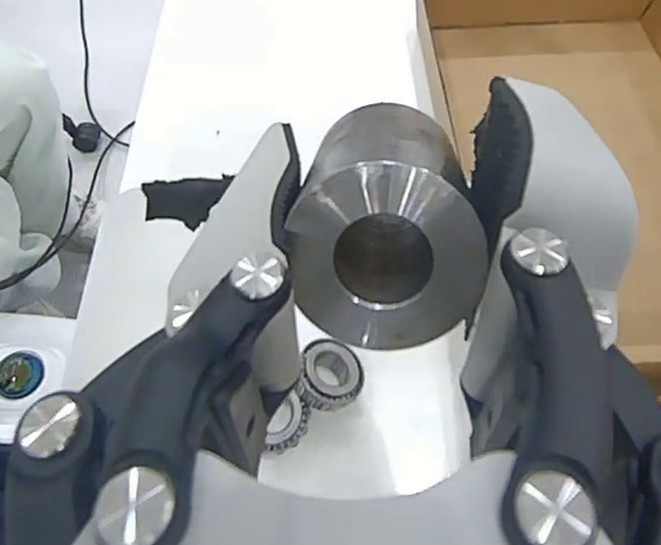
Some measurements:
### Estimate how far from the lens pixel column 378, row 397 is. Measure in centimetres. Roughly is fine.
I'd estimate 34 cm.

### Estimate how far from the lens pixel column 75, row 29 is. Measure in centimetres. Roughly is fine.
I'd estimate 130 cm.

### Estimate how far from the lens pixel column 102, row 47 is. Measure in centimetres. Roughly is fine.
I'd estimate 127 cm.

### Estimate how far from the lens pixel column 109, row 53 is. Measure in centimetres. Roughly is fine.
I'd estimate 126 cm.

